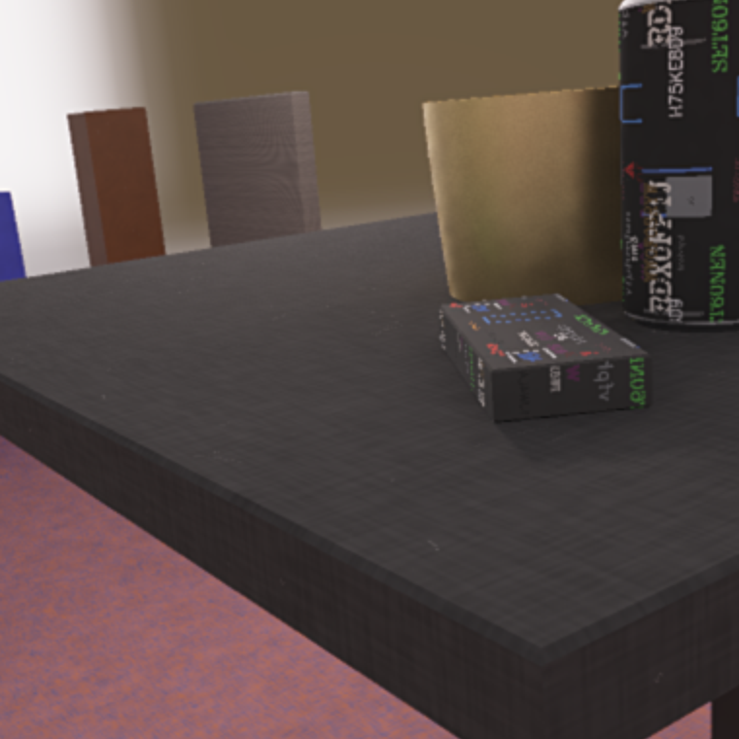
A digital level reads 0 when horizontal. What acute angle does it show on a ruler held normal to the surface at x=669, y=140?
Around 0°.

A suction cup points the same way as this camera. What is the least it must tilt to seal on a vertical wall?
Around 14°.

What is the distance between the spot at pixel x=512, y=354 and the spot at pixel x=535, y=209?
Around 0.153 m.

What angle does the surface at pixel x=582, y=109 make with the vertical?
Around 3°.

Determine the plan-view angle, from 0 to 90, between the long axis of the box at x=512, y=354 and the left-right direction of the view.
Around 85°.

